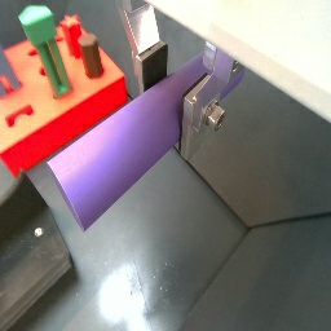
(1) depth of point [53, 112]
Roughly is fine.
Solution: About 34 cm from the camera.
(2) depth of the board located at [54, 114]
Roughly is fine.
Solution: About 33 cm from the camera.
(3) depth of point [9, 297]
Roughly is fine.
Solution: About 25 cm from the camera.
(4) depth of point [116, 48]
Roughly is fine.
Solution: About 44 cm from the camera.
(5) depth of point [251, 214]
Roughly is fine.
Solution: About 28 cm from the camera.
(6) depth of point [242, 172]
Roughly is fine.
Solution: About 28 cm from the camera.
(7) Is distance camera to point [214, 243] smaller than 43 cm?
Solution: Yes.
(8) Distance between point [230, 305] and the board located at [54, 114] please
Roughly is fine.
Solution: ~33 cm
